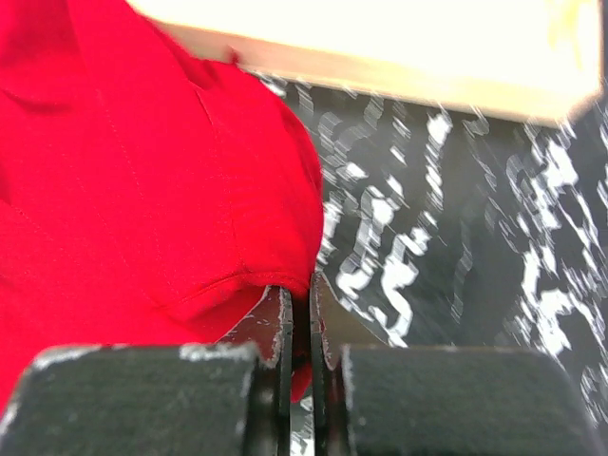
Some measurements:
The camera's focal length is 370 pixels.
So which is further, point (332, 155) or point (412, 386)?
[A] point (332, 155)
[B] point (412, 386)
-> A
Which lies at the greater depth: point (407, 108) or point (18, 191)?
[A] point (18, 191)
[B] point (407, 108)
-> B
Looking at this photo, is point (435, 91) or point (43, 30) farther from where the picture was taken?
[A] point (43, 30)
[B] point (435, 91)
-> B
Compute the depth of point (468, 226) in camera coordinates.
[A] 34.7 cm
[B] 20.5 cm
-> A
